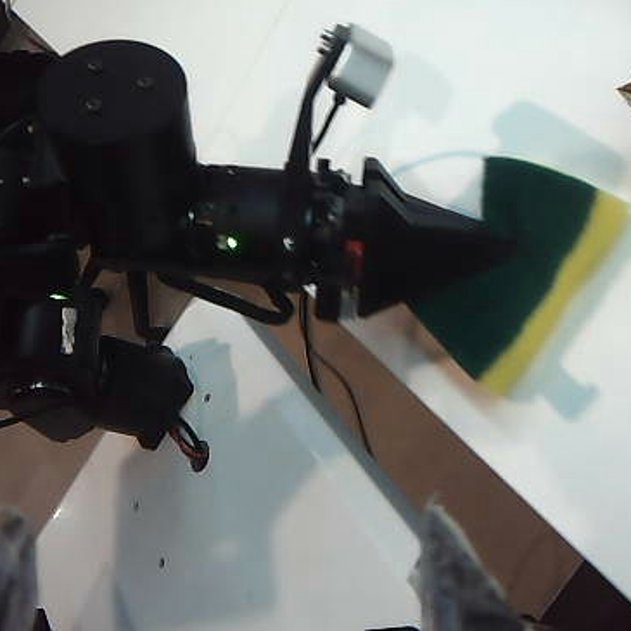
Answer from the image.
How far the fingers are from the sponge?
30.3 centimeters.
